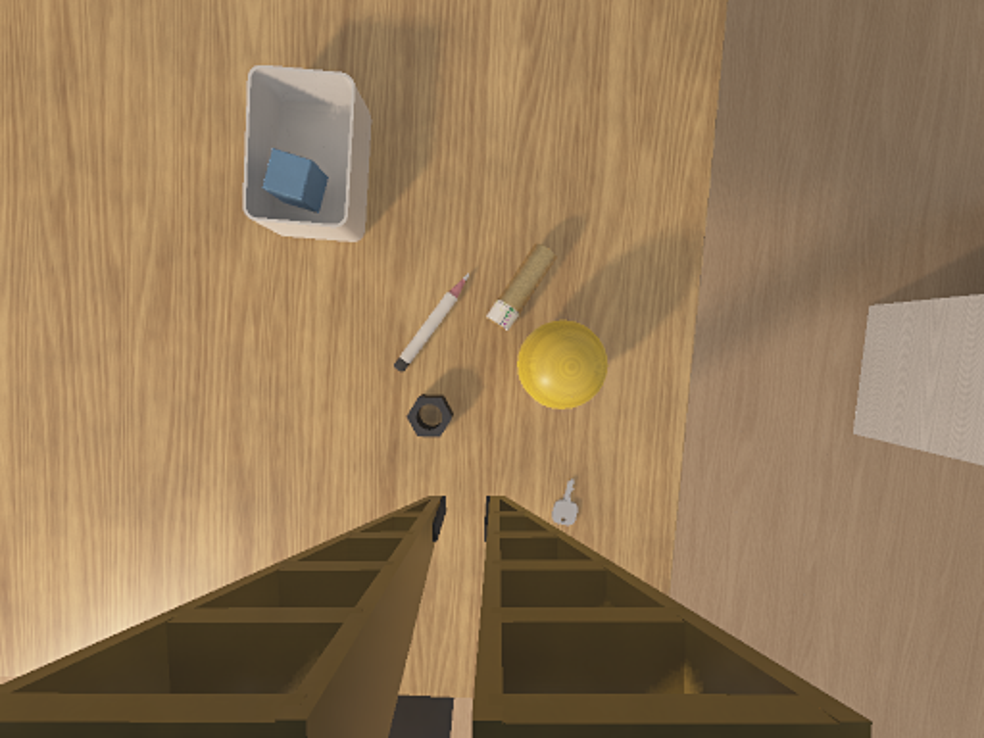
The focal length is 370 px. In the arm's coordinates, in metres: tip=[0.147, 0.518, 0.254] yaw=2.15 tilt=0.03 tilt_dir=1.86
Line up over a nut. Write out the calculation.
Nut: at (425, 427)
Going straight down, the gripper lands at: (479, 402)
Offset right in the image ≈ -0.044 m
Offset up in the image ≈ -0.018 m
Image right, in the arm's axes = (cos(yaw), sin(yaw)) = (cos(2.15), sin(2.15)) = (-0.547, 0.837)
Image up, in the arm's axes = (-sin(yaw), cos(yaw)) = (-0.837, -0.547)
Move = offset right · image right + offset up · image up = -0.044 · (-0.547, 0.837) + (-0.018) · (-0.837, -0.547) = (0.039, -0.027) m
Target = tip + move = (0.147, 0.518) + (0.039, -0.027) = (0.186, 0.491) m
Distance to move = √(0.039² + (-0.027)²) = 0.047 m
Lined up before moving (within 0.02 m)? 0.047 ≥ 0.02, so no
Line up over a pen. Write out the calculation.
Pen: at (429, 327)
Going straight down, the gripper lands at: (479, 402)
Offset right in the image ≈ -0.039 m
Offset up in the image ≈ 0.064 m
Image right, in the arm's axes = (cos(yaw), sin(yaw)) = (cos(2.15), sin(2.15)) = (-0.547, 0.837)
Image up, in the arm's axes = (-sin(yaw), cos(yaw)) = (-0.837, -0.547)
Move = offset right · image right + offset up · image up = -0.039 · (-0.547, 0.837) + 0.064 · (-0.837, -0.547) = (-0.032, -0.068) m
Target = tip + move = (0.147, 0.518) + (-0.032, -0.068) = (0.115, 0.450) m
Distance to move = √((-0.032)² + (-0.068)²) = 0.075 m
Lined up before moving (within 0.02 m)? 0.075 ≥ 0.02, so no
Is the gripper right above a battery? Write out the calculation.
Battery: at (521, 287)
Going straight down, the gripper lands at: (479, 402)
Offset right in the image ≈ 0.035 m
Offset up in the image ≈ 0.093 m
Image right, in the arm's axes = (cos(yaw), sin(yaw)) = (cos(2.15), sin(2.15)) = (-0.547, 0.837)
Image up, in the arm's axes = (-sin(yaw), cos(yaw)) = (-0.837, -0.547)
Move = offset right · image right + offset up · image up = 0.035 · (-0.547, 0.837) + 0.093 · (-0.837, -0.547) = (-0.097, -0.022) m
Target = tip + move = (0.147, 0.518) + (-0.097, -0.022) = (0.050, 0.496) m
Distance to move = √((-0.097)² + (-0.022)²) = 0.099 m
Lined up (within 0.02 m)? 0.099 ≥ 0.02, so no
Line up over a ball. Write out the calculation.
Ball: at (562, 364)
Going straight down, the gripper lands at: (479, 402)
Offset right in the image ≈ 0.057 m
Offset up in the image ≈ 0.036 m
Image right, in the arm's axes = (cos(yaw), sin(yaw)) = (cos(2.15), sin(2.15)) = (-0.547, 0.837)
Image up, in the arm's axes = (-sin(yaw), cos(yaw)) = (-0.837, -0.547)
Move = offset right · image right + offset up · image up = 0.057 · (-0.547, 0.837) + 0.036 · (-0.837, -0.547) = (-0.061, 0.028) m
Target = tip + move = (0.147, 0.518) + (-0.061, 0.028) = (0.086, 0.546) m
Distance to move = √((-0.061)² + 0.028²) = 0.067 m
Lined up before moving (within 0.02 m)? 0.067 ≥ 0.02, so no
